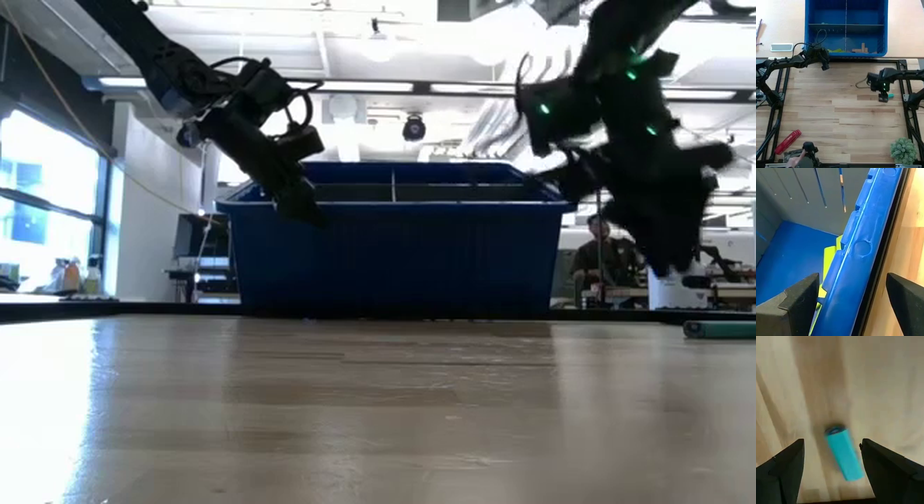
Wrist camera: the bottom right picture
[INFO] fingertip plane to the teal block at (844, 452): 4.6 cm
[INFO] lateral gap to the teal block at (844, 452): right 1.6 cm
